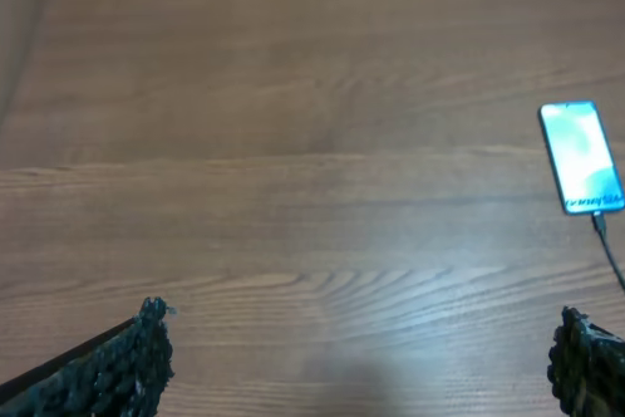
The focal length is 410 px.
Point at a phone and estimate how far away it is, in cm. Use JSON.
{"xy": [586, 176], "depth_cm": 52.0}
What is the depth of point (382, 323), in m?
0.471
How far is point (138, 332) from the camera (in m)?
0.084
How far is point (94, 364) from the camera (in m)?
0.071
